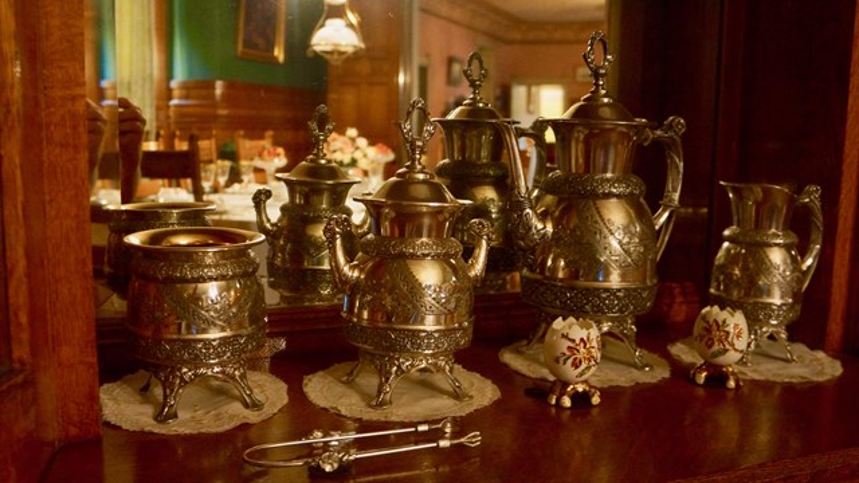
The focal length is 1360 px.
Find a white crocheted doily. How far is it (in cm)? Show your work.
Pixel: (403, 396)
Endpoints: (305, 392), (499, 396)
Apparent size = √((499 − 305)² + (396 − 392)²) = 194 px
Actual size ≈ 13.4 cm
Depth = focal length × actual size / apparent size = 1360 × 13.4 / 194 = 93.9 cm
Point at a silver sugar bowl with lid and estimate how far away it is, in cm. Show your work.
Pixel: (408, 273)
Endpoints: (389, 404), (419, 98)
Apparent size = √((419 − 389)² + (404 − 98)²) = 307 px
Actual size ≈ 20.3 cm
Depth = focal length × actual size / apparent size = 1360 × 20.3 / 307 = 89.9 cm
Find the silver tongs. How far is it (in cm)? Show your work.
Pixel: (346, 452)
Endpoints: (242, 458), (478, 434)
Apparent size = √((478 − 242)² + (458 − 434)²) = 237 px
Actual size ≈ 14.3 cm
Depth = focal length × actual size / apparent size = 1360 × 14.3 / 237 = 82.1 cm
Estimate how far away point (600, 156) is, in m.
0.997
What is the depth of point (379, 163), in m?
1.142
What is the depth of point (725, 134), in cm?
116.7
